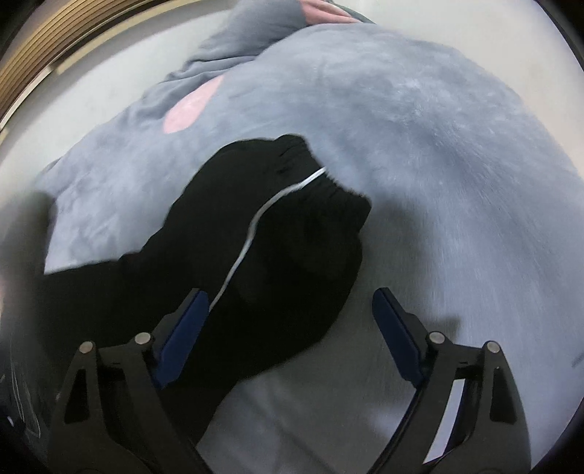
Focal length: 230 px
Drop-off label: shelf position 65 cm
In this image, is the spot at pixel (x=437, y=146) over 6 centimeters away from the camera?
Yes.
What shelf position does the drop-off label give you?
65 cm
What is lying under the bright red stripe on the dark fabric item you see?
The stripe on the dark fabric item is pale grey or white, not bright red, and it runs along the black cloth.
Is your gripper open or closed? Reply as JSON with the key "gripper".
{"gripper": "open"}
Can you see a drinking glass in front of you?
No, there isn't one.
